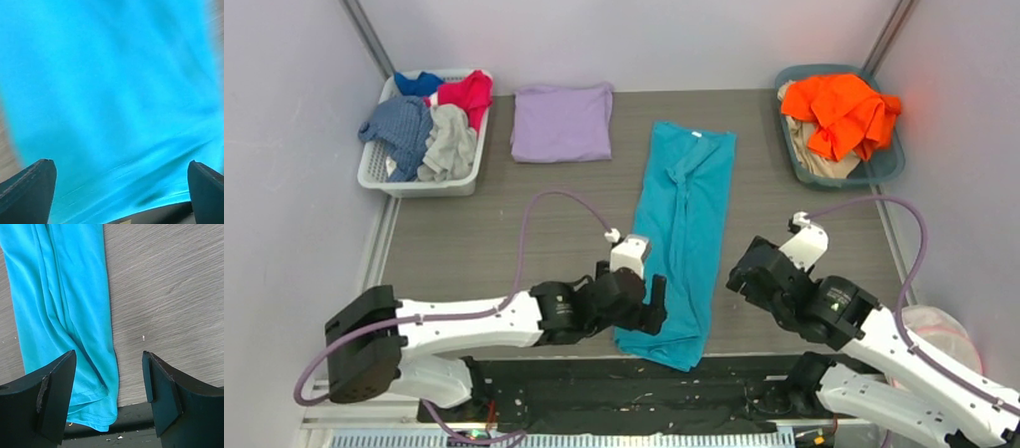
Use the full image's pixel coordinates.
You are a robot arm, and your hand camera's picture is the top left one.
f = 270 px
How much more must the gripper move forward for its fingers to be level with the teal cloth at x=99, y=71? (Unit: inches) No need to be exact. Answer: 4 in
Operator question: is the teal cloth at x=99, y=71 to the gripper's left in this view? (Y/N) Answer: Y
